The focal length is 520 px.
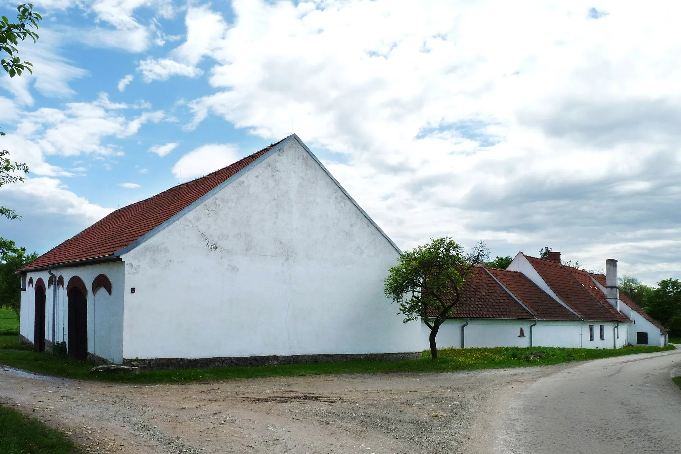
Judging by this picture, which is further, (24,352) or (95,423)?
(24,352)

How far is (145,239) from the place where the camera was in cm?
1504

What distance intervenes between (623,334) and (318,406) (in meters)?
43.8

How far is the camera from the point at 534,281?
38125 mm

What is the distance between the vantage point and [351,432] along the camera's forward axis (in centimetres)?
862

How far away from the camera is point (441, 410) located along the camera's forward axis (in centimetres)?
1077

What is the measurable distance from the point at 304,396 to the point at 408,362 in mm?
8554

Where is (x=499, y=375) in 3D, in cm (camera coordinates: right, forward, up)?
(557, 1803, -517)

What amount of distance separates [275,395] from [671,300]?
218 ft

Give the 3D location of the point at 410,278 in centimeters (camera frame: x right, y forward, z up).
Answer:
(267, 1981, -199)

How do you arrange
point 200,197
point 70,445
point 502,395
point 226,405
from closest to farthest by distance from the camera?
point 70,445 < point 226,405 < point 502,395 < point 200,197

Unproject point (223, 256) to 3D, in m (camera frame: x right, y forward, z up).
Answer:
(-3.80, 16.72, -0.97)

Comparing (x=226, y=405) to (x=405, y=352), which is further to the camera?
(x=405, y=352)

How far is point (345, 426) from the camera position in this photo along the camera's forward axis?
902cm

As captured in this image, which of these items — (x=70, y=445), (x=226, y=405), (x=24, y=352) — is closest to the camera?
(x=70, y=445)

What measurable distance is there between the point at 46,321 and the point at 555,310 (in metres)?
29.6

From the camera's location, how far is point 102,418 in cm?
896

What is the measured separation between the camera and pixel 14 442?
6832 millimetres

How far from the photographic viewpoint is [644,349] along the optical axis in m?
41.9

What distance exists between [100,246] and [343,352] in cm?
958

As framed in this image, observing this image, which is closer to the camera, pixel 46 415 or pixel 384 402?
pixel 46 415

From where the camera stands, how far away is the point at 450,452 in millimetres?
7621

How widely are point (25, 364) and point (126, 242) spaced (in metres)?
5.46
